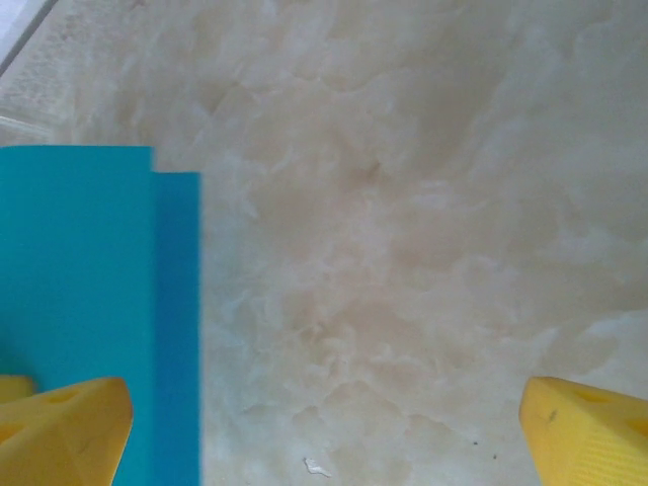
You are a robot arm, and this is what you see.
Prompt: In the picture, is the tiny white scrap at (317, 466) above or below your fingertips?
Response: below

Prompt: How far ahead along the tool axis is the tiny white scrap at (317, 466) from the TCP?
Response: 2.6 in

